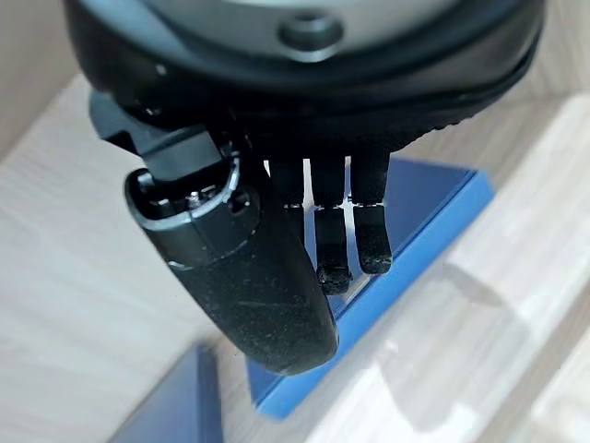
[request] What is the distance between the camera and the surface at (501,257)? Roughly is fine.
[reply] 24 cm
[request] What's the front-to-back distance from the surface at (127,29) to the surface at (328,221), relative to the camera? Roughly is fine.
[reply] 11 cm
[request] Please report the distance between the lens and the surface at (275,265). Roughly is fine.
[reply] 7 cm
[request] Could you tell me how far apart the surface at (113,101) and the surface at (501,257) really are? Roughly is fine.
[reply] 28 cm
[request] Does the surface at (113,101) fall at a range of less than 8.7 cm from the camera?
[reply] Yes
